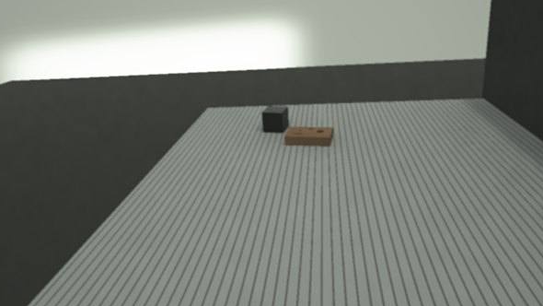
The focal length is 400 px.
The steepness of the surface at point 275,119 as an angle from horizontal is 90°.
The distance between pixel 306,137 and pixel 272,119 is 4 inches.
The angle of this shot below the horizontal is 23°.
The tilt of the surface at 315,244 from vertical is 90°.
